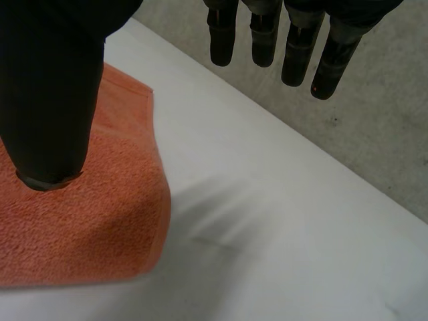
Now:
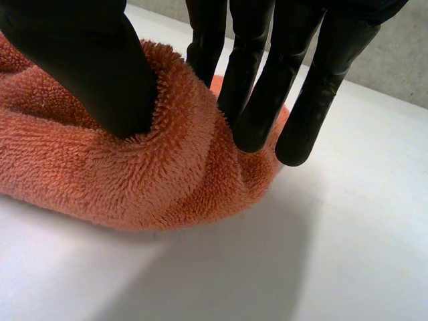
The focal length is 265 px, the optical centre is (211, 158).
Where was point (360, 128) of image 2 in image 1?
[325, 231]
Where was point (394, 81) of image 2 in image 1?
[376, 171]
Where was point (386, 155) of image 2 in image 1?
[339, 273]
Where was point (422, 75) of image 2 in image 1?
[402, 173]
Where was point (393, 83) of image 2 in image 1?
[375, 172]
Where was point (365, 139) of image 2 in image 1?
[325, 248]
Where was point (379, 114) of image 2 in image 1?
[351, 211]
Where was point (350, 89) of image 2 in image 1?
[332, 171]
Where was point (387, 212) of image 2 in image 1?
out of view
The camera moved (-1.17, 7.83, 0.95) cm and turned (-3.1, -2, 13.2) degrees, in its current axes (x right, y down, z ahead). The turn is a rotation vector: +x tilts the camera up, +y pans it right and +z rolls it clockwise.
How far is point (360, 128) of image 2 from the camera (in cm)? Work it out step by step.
In image 1: (325, 231)
Lens distortion: small
Corrected for the turn = (325, 231) rotated by (3.1, 2, -13.2) degrees = (347, 188)
Parallax in y = 188 - 128 = 60 px
Pixels from centre = 188 - 158 = 30 px
Depth = (focal length · move down - pixels from centre · move ahead) / parallax = (265 · 7.83 - 30 · 0.95) / 60 = (2074.95 - 28.5) / 60 = 2046.45 / 60 = 34.1 cm
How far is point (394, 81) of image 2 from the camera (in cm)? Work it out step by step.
In image 1: (376, 171)
Lens distortion: small
Corrected for the turn = (376, 171) rotated by (3.1, 2, -13.2) degrees = (386, 117)
Parallax in y = 117 - 81 = 36 px
Pixels from centre = 117 - 158 = -41 px
Depth = (focal length · move down - pixels from centre · move ahead) / parallax = (265 · 7.83 - (-41) · 0.95) / 36 = (2074.95 - (-38.95)) / 36 = 2113.9 / 36 = 58.7 cm
